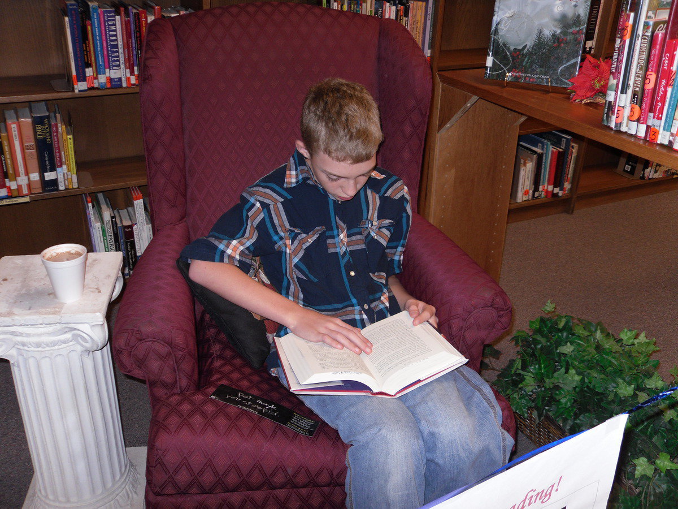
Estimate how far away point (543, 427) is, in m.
1.599
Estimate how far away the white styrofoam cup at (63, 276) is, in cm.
116.9
